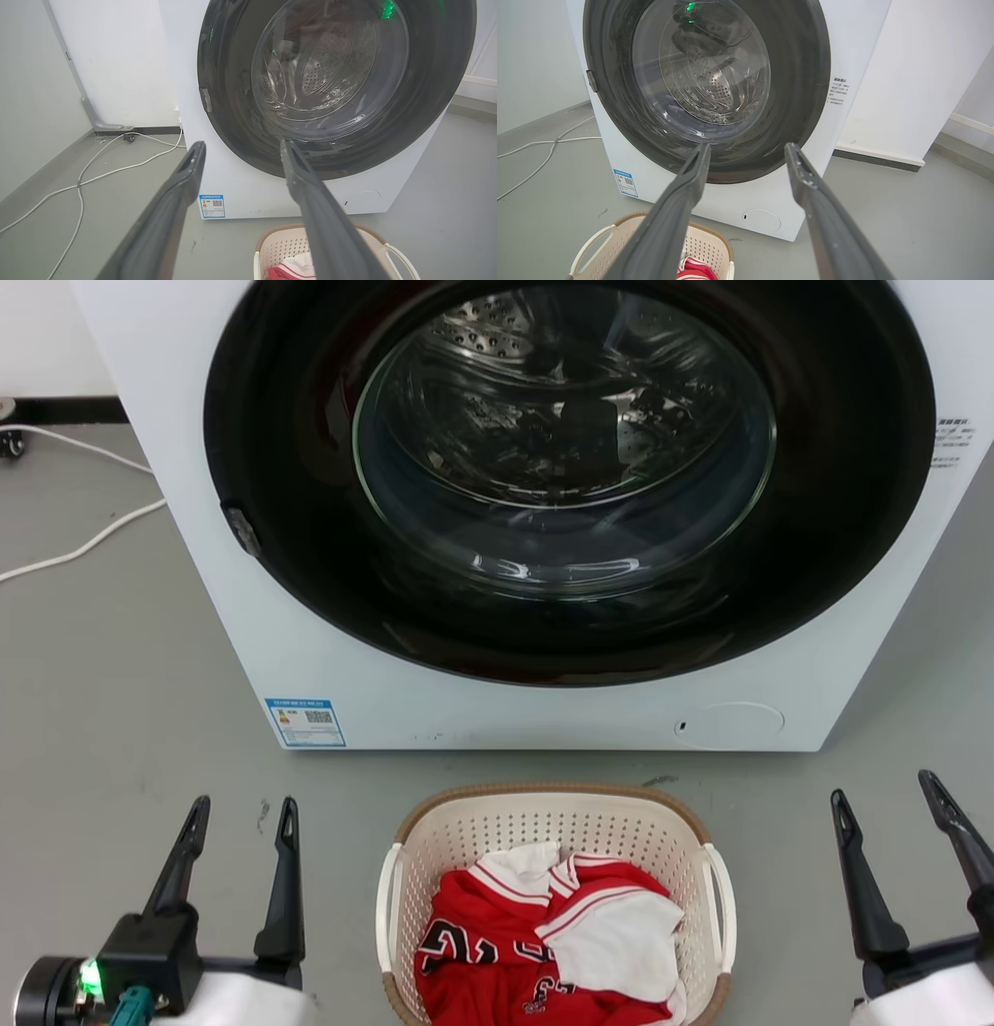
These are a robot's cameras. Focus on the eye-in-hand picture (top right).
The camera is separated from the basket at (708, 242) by 48.2 cm.
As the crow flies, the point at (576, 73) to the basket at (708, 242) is 127.5 cm.
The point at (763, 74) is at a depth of 37.2 cm.
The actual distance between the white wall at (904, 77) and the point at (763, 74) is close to 77.8 cm.
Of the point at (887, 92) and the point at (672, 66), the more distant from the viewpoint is the point at (887, 92).
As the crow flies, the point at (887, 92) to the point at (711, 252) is 94.4 cm.
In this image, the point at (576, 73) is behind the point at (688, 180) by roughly 101.2 cm.
